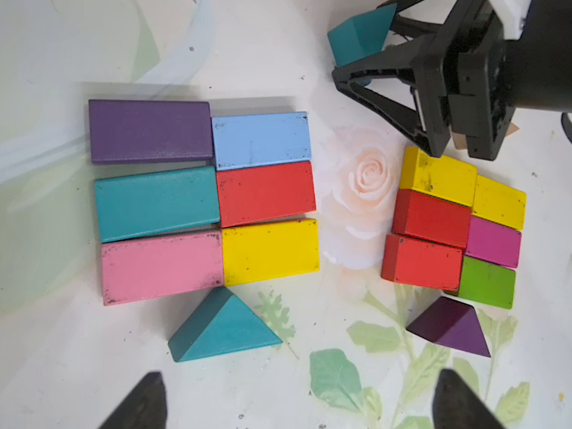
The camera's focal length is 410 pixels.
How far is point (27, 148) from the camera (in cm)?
20.0
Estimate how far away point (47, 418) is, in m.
0.198
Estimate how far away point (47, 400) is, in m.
0.198
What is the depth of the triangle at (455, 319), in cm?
27.9
